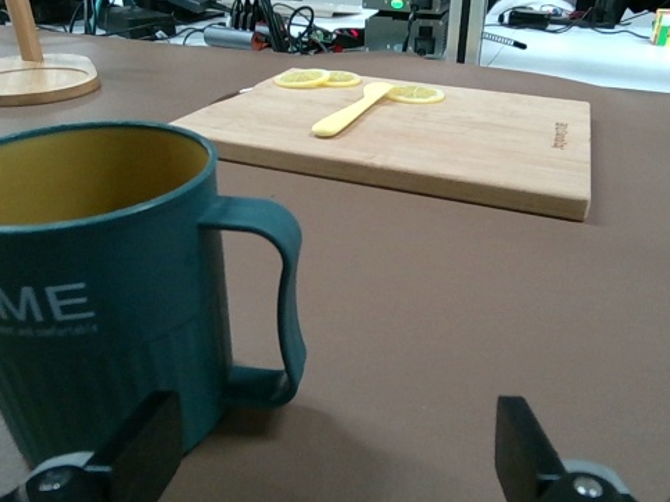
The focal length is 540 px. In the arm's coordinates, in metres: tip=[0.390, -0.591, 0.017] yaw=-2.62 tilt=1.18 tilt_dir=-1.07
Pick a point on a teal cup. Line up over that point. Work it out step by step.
Teal cup: pixel (79, 284)
Going straight down, the gripper lands at: (340, 481)
Gap right in the image ≈ -0.064 m
Gap up in the image ≈ -0.006 m (as if seen from straight overhead; perspective puts the point's pixel above the landing spot)
Image right, in the arm's axes = (cos(yaw), sin(yaw)) = (cos(-2.62), sin(-2.62)) = (-0.867, -0.498)
Image up, in the arm's axes = (-sin(yaw), cos(yaw)) = (0.498, -0.867)
Move = gap right × image right + gap up × image up = -0.064 × (-0.867, -0.498) + (-0.006) × (0.498, -0.867) = (0.053, 0.037) m
Goal = tip + move = (0.390, -0.591) + (0.053, 0.037) = (0.443, -0.554) m
Distance to move = √(0.053² + 0.037²) = 0.065 m
Lined up to begin with (within 0.02 m)? 0.065 ≥ 0.02, so no
